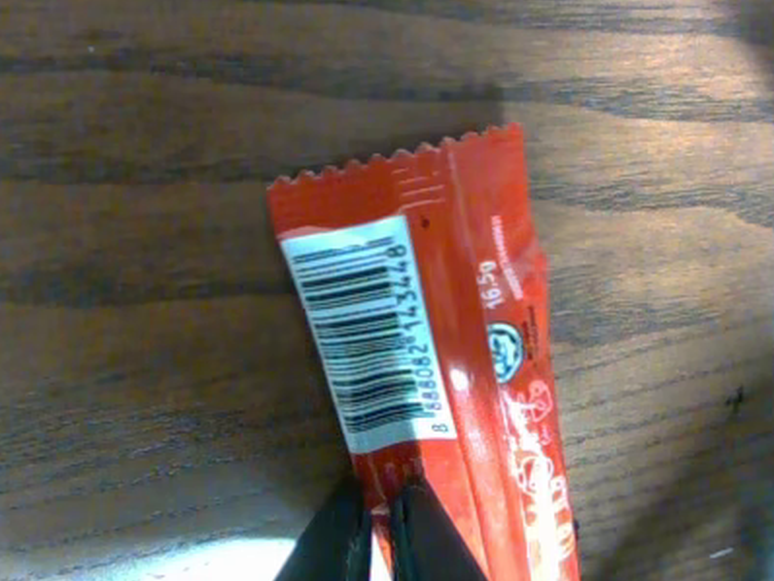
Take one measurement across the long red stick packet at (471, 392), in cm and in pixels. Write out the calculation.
Physical size: about 3.1 cm
Opposite edges: (339, 417), (552, 378)
Size in pixels = sqrt((552 - 339)^2 + (417 - 378)^2) = 217 px
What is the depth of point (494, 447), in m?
0.091
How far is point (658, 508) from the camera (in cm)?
11.7
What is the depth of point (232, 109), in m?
0.075
